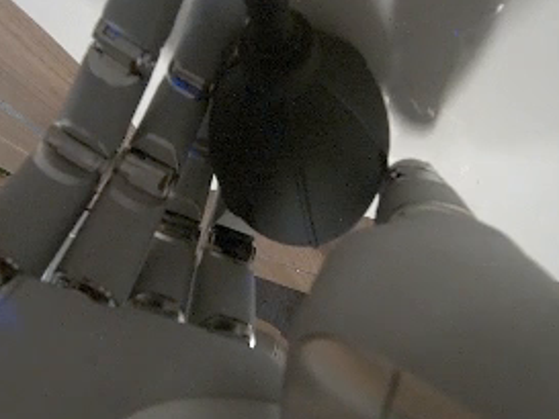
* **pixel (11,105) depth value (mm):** 318
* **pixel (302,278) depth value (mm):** 643
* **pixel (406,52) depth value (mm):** 126
